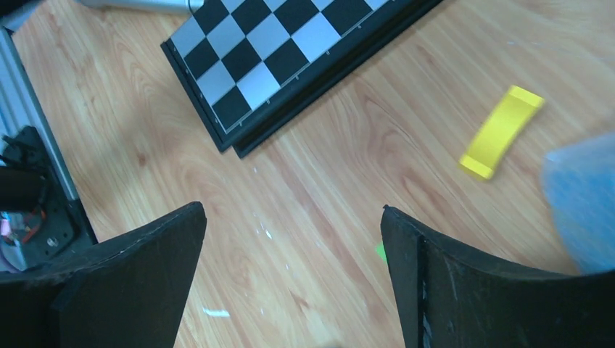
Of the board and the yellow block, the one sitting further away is the board.
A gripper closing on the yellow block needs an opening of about 1.1 in.
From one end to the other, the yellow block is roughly 3.1 in.
